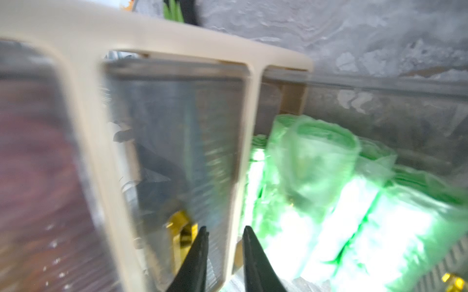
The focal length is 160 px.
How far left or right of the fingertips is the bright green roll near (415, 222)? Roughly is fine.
4 in to the right.

